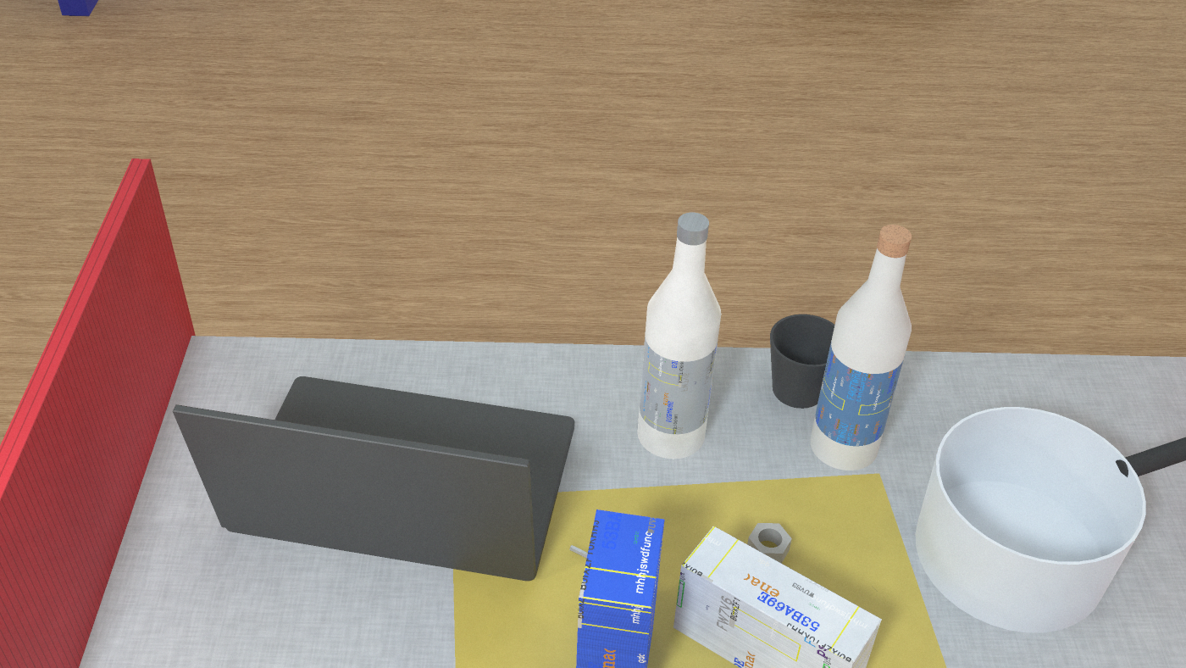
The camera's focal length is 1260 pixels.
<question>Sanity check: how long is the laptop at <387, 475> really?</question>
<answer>approximately 1.3 feet</answer>
